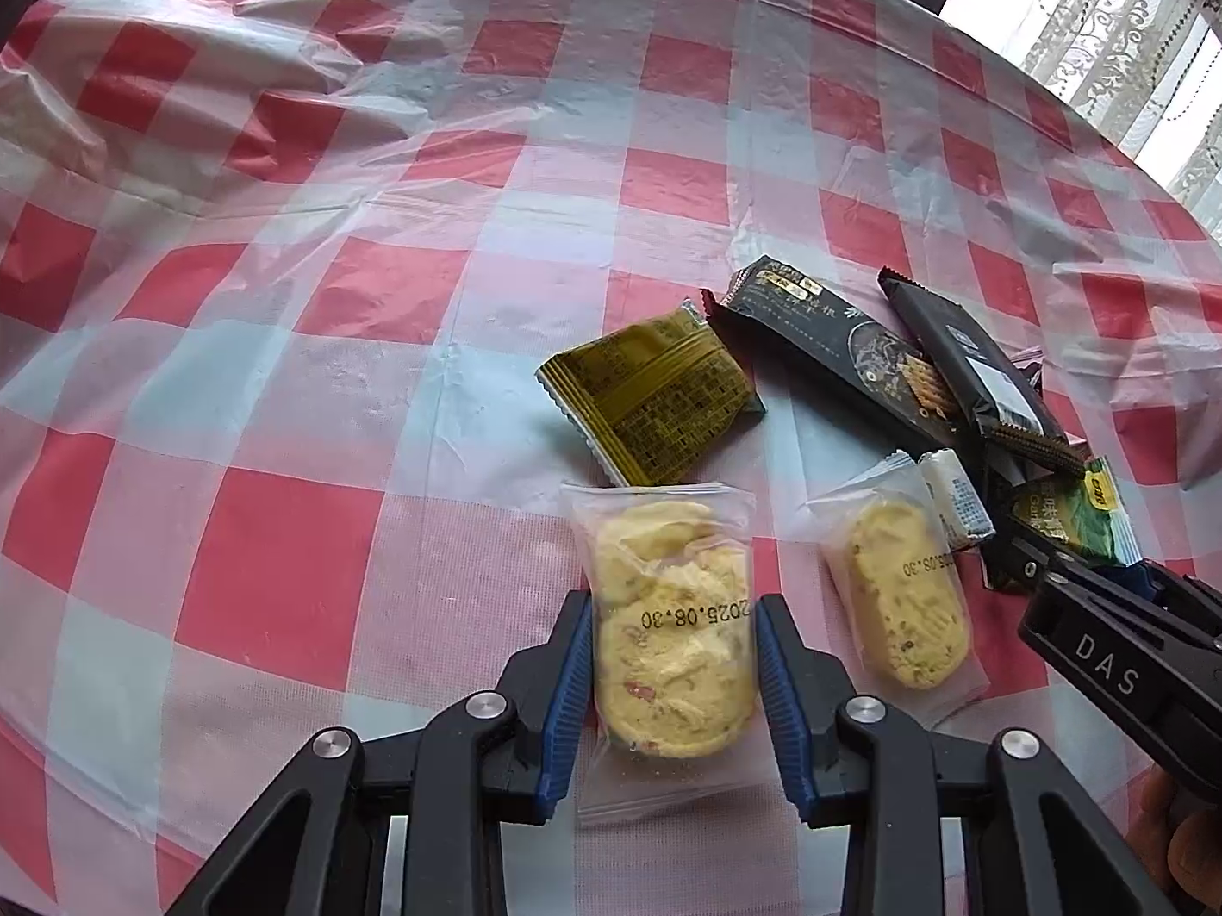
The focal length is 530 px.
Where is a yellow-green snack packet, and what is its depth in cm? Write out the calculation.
Position in the image: (650, 393)
Edges: (586, 440), (721, 342)
Size in pixels = √((721 - 586)² + (440 - 342)²) = 167 px
Physical size ≈ 4.9 cm
Depth = focal length × physical size / size in pixels = 530 × 4.9 / 167 = 15.6 cm
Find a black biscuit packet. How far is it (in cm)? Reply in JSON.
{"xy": [994, 397], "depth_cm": 16.7}
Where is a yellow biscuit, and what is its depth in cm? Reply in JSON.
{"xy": [908, 619], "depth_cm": 13.5}
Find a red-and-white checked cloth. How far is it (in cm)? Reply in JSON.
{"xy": [315, 179], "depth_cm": 19.6}
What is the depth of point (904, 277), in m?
0.24
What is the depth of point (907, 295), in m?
0.23
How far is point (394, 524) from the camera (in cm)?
12.7
